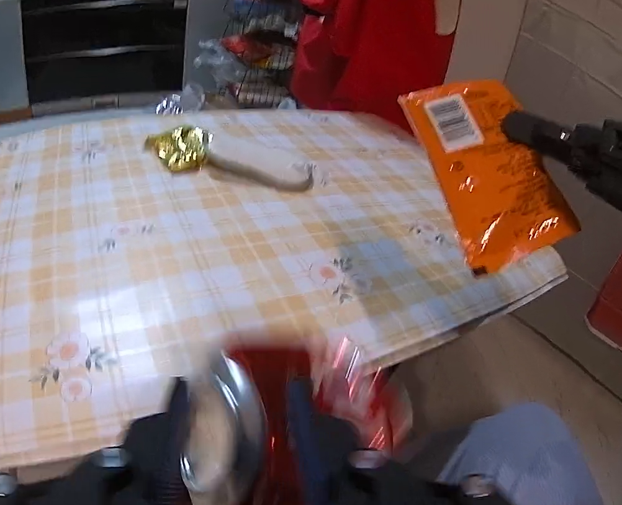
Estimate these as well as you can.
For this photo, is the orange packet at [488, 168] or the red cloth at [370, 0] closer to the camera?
orange packet
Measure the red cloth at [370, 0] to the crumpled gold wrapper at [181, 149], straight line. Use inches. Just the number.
22.4
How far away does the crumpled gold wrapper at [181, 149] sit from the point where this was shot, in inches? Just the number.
20.5
